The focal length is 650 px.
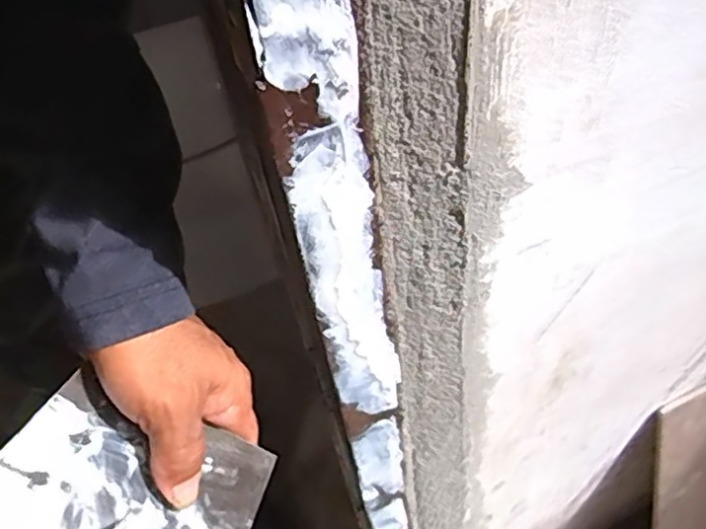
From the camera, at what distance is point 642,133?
317 millimetres

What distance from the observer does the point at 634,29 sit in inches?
10.07

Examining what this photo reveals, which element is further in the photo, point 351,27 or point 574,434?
point 574,434

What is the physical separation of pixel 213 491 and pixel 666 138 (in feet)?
0.989

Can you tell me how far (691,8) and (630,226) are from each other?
0.485 ft

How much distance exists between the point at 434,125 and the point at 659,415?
55.3 cm

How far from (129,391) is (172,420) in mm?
24

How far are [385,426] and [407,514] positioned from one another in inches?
7.48

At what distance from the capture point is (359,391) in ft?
1.335

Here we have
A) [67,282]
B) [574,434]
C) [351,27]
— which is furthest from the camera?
[574,434]

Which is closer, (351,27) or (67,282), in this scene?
(351,27)

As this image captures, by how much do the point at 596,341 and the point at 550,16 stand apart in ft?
1.032

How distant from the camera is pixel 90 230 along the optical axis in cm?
31.4

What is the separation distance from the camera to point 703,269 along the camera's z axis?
47.9cm

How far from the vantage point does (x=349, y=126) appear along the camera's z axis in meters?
0.244

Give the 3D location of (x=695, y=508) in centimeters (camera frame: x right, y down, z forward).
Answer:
(41.5, 28.6, 84.5)

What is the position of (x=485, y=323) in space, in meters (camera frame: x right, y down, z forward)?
(0.077, 0.031, 0.387)

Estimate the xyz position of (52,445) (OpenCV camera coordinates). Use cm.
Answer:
(-14.7, 8.5, 33.2)

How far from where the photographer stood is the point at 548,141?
28.7 cm

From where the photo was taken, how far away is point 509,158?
0.283m

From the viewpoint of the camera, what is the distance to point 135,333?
0.314 metres

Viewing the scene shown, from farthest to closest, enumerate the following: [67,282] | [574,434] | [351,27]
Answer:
[574,434]
[67,282]
[351,27]
